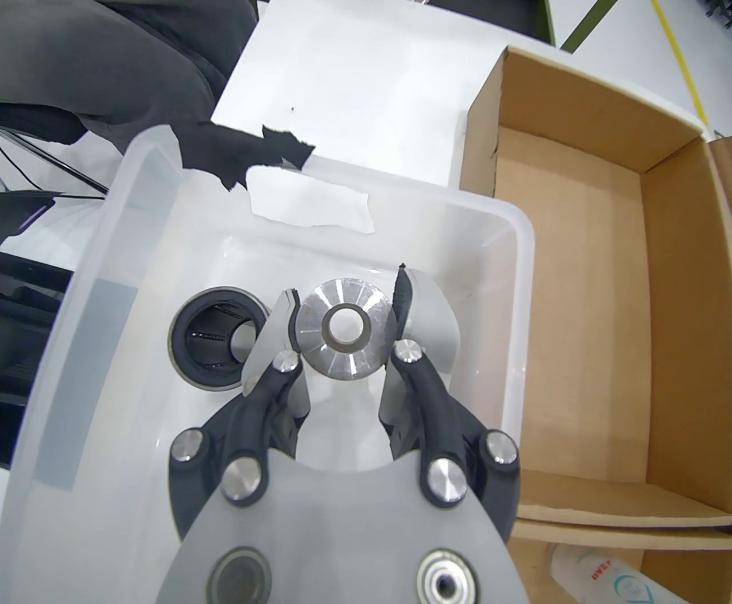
- From where this photo was taken, how far away is the box seen at (x=573, y=297) in m? Answer in a sentence.
- The camera is 0.232m from the box seen at (x=573, y=297).
- Say the depth of pixel (x=250, y=23). Answer in m. Answer in a sentence.
- That's 0.418m.
- What's the distance to pixel (x=593, y=193) from the camera position in m? Answer in a sentence.
- It's about 0.259m away.
